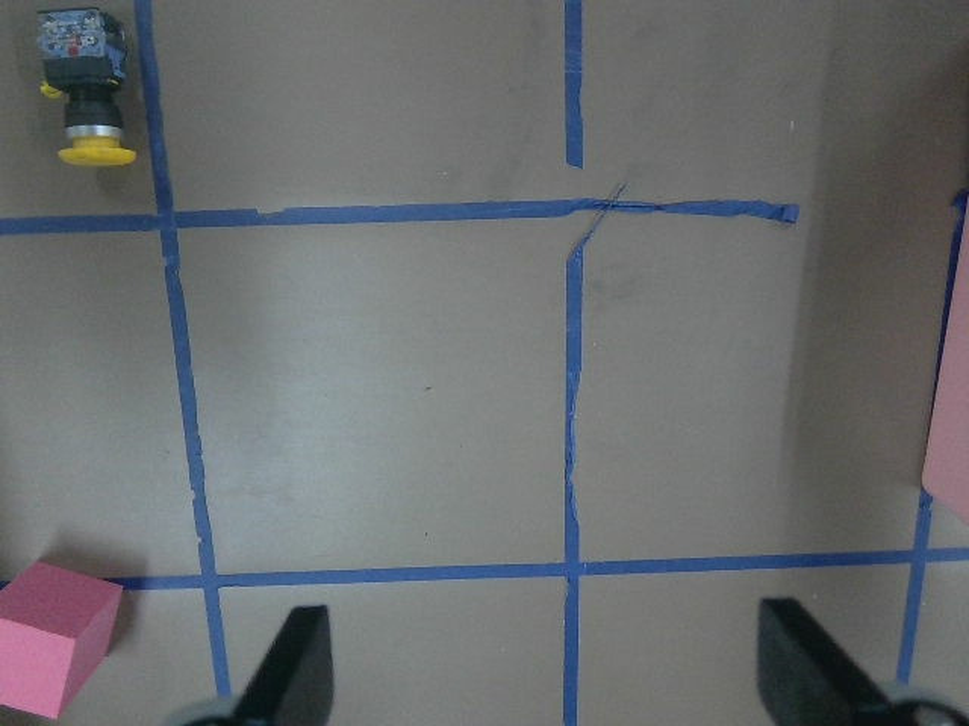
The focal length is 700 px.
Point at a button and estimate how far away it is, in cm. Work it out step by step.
Position in the image: (90, 93)
Endpoints: (41, 91), (121, 84)
Span in pixels = √((121 − 41)² + (91 − 84)²) = 80 px
Actual span ≈ 4.3 cm
Depth = focal length × actual span ÷ span in pixels = 700 × 4.3 ÷ 80 = 37.6 cm
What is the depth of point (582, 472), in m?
0.46
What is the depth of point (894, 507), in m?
0.46
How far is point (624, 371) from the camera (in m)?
0.44
